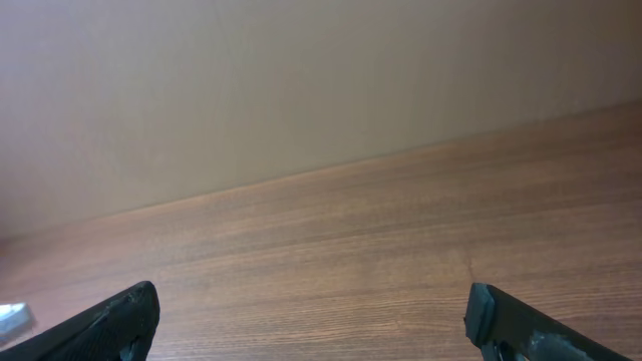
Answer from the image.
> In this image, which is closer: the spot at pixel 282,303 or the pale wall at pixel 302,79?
I'd say the spot at pixel 282,303.
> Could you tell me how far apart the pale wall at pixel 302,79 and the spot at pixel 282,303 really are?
Approximately 379 millimeters.
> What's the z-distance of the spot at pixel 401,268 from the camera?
Somewhere near 348 millimeters.
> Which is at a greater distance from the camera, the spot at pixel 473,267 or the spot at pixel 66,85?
the spot at pixel 66,85
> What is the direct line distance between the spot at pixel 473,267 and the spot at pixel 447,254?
Roughly 31 millimeters in a straight line.
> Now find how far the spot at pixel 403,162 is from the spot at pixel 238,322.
It's about 367 millimeters.
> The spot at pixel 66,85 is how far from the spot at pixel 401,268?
Around 694 millimeters.
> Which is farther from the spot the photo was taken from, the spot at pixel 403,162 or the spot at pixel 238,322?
It would be the spot at pixel 403,162.
